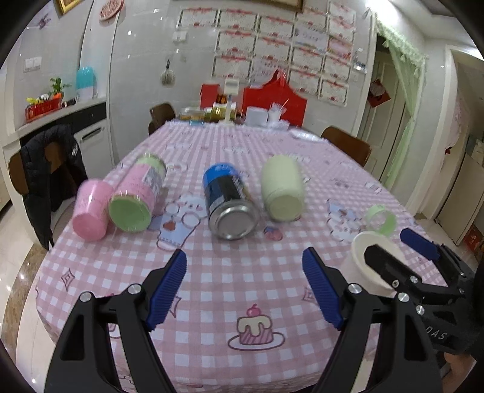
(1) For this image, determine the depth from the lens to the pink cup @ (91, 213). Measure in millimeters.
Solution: Approx. 176 mm.
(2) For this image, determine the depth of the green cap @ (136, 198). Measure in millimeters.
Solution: Approx. 199 mm.
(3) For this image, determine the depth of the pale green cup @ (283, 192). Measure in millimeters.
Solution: Approx. 259 mm.
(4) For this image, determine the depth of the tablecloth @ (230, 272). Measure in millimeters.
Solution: Approx. 205 mm.
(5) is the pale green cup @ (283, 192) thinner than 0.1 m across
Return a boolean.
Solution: True
